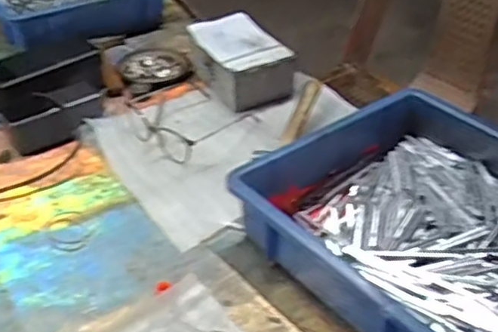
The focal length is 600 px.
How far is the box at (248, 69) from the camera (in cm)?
87.5
